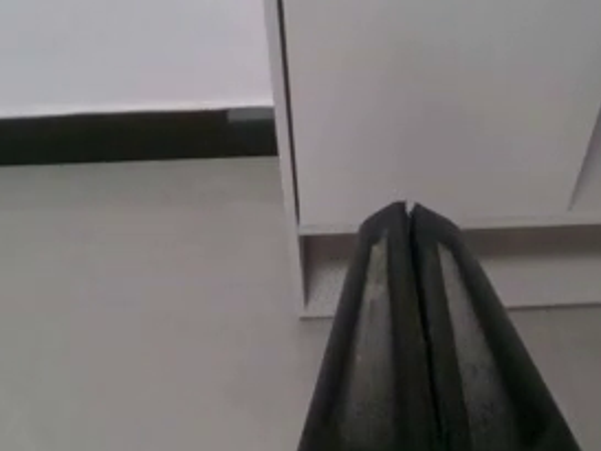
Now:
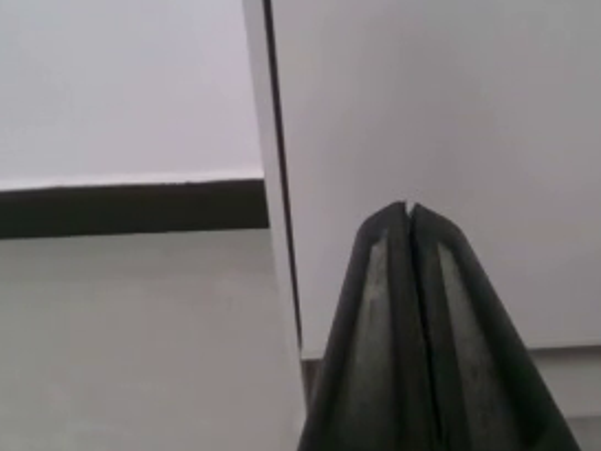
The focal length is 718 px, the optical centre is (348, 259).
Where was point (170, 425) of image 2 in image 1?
[185, 313]
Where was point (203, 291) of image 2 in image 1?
[213, 206]
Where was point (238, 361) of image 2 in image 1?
[245, 262]
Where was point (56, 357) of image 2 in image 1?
[83, 259]
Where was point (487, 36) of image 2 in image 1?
out of view
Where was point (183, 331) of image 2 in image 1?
[196, 238]
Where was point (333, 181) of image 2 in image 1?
[327, 54]
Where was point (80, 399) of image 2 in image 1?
[105, 292]
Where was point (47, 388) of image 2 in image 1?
[76, 284]
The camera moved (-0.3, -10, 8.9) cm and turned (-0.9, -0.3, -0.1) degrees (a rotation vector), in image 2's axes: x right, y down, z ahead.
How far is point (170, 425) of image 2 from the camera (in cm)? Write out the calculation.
In image 1: (185, 313)
Lens distortion: small
Corrected for the turn = (185, 313) rotated by (0.9, 0.3, 0.1) degrees = (189, 301)
Shift in y = 301 - 425 = -124 px
Pixels from centre = 301 - 259 = 42 px
Depth = (focal length * move down - pixels from centre * move ahead) / shift = (718 * (-10) - 42 * 8.9) / (-124) = (-7180 - 373.8) / (-124) = -7553.8 / (-124) = 60.9 cm
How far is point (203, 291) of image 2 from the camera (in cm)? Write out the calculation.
In image 1: (213, 206)
Lens distortion: small
Corrected for the turn = (213, 206) rotated by (0.9, 0.3, 0.1) degrees = (217, 194)
Shift in y = 194 - 291 = -97 px
Pixels from centre = 194 - 259 = -65 px
Depth = (focal length * move down - pixels from centre * move ahead) / shift = (718 * (-10) - (-65) * 8.9) / (-97) = (-7180 - (-578.5)) / (-97) = -6601.5 / (-97) = 68.1 cm
